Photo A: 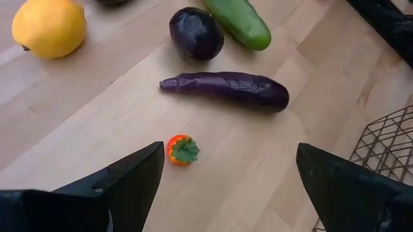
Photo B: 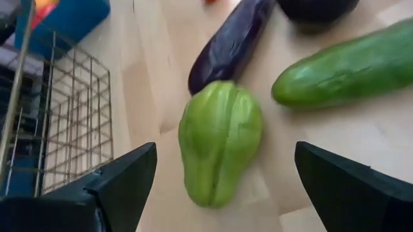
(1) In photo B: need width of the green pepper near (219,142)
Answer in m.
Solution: It measures about 0.067 meters.
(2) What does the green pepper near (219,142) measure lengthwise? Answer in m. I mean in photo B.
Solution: close to 0.096 meters
